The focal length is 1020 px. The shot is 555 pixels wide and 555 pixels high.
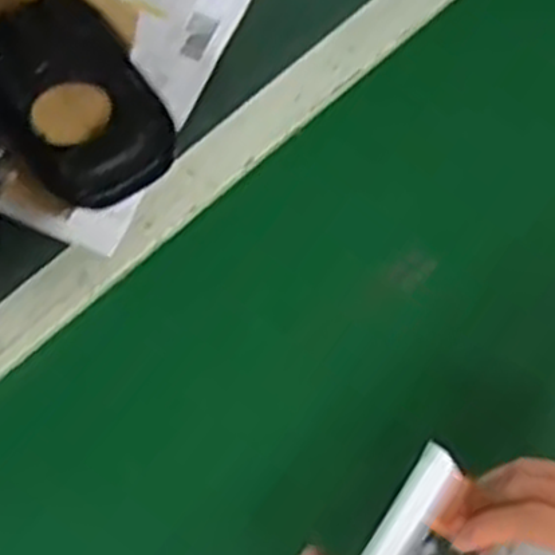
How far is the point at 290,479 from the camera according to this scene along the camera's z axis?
819 millimetres

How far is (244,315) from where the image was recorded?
2.711 feet

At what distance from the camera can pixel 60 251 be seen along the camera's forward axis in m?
0.74

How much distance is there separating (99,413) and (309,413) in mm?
165

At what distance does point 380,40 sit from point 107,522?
0.42 m

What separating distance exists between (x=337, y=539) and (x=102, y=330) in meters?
0.25

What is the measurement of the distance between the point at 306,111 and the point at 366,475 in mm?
292

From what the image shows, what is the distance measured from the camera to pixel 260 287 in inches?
32.45

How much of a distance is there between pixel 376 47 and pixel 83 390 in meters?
0.35

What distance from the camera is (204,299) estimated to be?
827mm

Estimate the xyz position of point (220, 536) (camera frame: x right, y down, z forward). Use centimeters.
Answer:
(-4.3, 20.2, 80.5)

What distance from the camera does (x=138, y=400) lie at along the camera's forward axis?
32.54 inches

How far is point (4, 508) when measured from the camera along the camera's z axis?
79.4cm

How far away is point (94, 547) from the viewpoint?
793 mm

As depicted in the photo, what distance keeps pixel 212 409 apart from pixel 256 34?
307mm

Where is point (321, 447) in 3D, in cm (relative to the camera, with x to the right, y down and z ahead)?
(3.6, 13.6, 82.2)

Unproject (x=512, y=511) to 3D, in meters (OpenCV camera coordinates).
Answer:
(0.115, 0.114, 0.491)

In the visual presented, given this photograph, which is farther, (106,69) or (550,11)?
(550,11)

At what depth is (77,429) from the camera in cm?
81.9

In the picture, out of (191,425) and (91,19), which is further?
(191,425)
